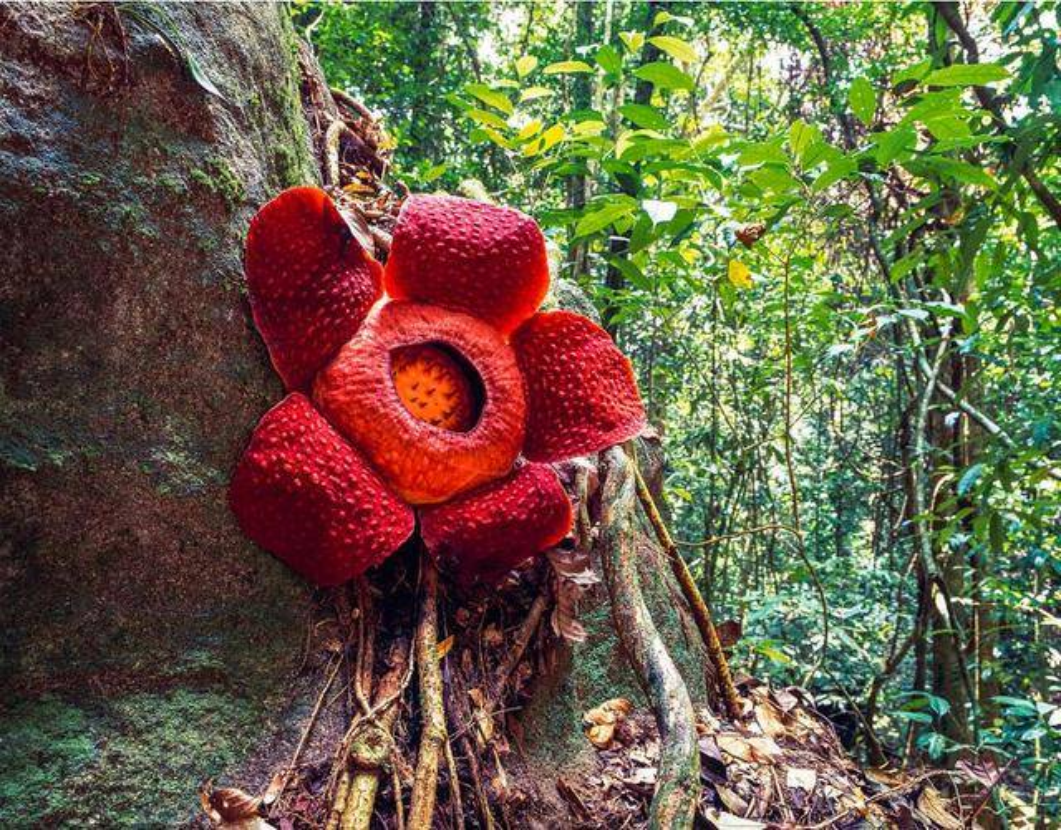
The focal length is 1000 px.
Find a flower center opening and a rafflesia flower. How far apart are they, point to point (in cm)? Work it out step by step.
Flower center opening: pixel (438, 386), depth ≈ 140.8 cm
Rafflesia flower: pixel (418, 390), depth ≈ 139.3 cm
Difference in the image plane ≈ 2.7 cm
Depth difference = 140.8 - 139.3 = 1.5 cm
Straight-line distance = √(difference in the image plane² + depth difference²) = √(2.7² + 1.5²) = 3.1 cm
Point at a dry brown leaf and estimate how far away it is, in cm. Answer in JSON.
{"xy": [569, 590], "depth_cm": 150.8}
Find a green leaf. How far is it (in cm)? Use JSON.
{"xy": [965, 75], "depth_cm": 154.8}
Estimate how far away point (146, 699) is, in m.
1.194
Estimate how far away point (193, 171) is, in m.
1.280
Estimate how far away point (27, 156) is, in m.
1.146
